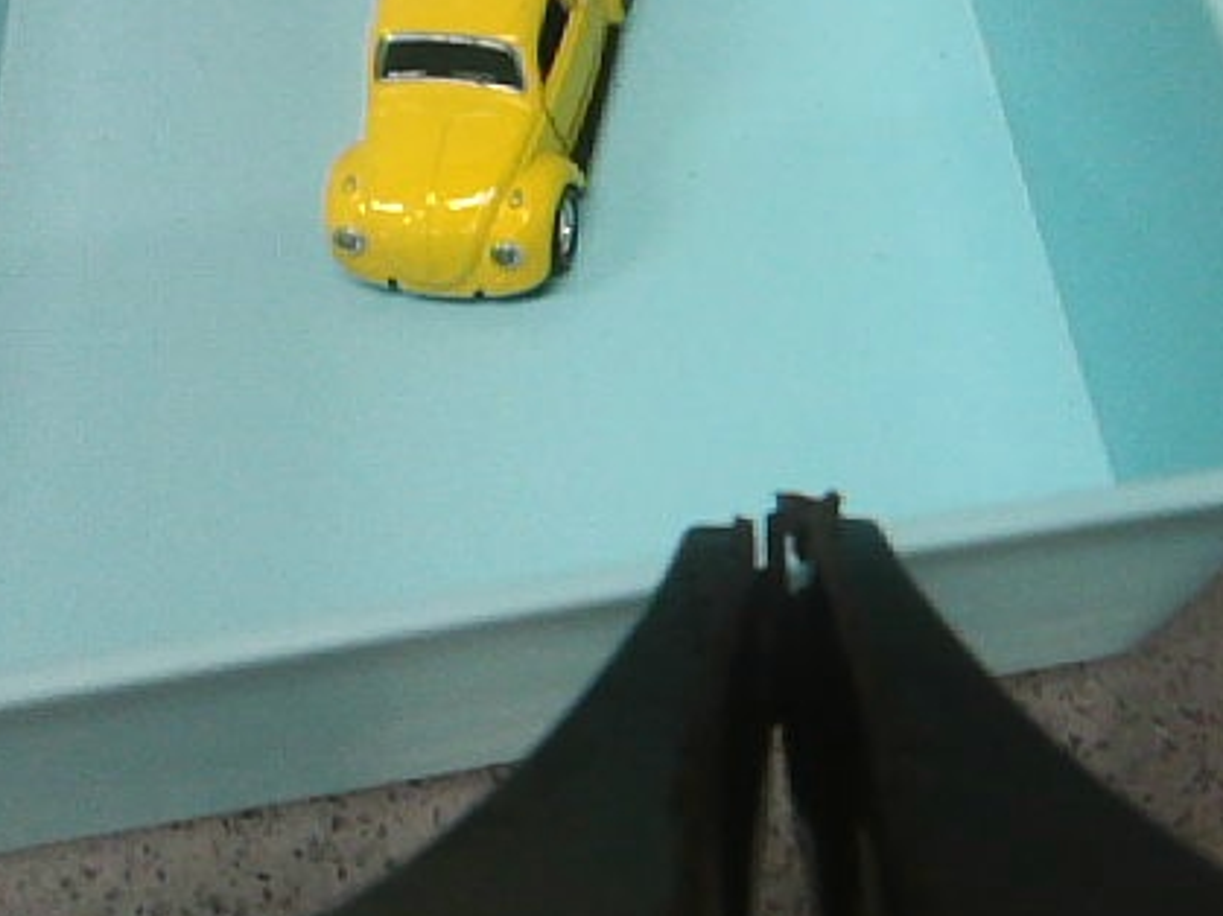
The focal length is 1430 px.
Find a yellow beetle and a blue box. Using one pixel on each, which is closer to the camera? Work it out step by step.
Yellow beetle: at (480, 88), depth ≈ 27.9 cm
Blue box: at (1215, 497), depth ≈ 15.6 cm
Comparison: 15.6 < 27.9
Closer: blue box
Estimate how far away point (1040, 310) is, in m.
0.283
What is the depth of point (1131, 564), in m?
0.178
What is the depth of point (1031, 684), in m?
0.250
